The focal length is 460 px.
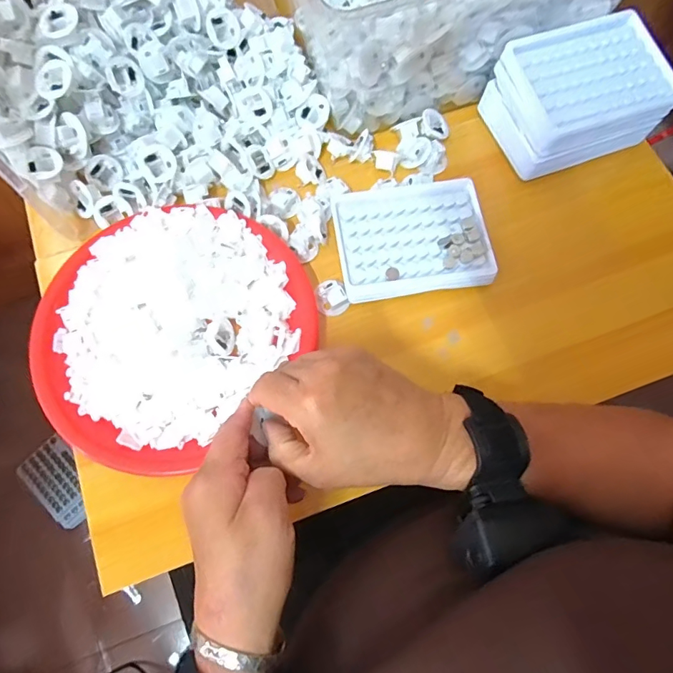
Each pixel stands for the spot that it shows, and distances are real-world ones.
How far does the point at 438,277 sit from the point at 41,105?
1.208 feet

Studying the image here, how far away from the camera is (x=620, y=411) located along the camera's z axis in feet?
1.042

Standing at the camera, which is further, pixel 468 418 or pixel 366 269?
pixel 366 269

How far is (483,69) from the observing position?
0.448 meters

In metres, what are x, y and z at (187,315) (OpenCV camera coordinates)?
(-0.125, -0.017, 0.381)

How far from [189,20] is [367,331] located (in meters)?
0.329

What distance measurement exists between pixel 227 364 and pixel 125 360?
0.085m

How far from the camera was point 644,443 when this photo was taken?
30.6 centimetres

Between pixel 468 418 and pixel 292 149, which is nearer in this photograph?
pixel 468 418

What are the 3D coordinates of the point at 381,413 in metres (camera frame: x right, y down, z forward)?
(0.026, 0.045, 0.270)

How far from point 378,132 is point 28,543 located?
3.385ft

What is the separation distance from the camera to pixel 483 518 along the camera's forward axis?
0.260 meters

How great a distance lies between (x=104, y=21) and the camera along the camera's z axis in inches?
15.72

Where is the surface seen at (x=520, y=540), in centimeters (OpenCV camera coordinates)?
(10.5, 11.7, 26.7)

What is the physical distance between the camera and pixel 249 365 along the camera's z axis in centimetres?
37.9

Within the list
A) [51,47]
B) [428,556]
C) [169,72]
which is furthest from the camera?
[169,72]

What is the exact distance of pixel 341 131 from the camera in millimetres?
460

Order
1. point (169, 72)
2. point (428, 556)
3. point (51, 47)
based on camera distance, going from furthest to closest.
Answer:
point (169, 72)
point (51, 47)
point (428, 556)

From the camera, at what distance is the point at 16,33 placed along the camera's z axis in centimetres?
37.9

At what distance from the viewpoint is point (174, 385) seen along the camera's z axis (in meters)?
0.372

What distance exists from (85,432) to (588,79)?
51.6cm

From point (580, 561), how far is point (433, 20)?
395 mm
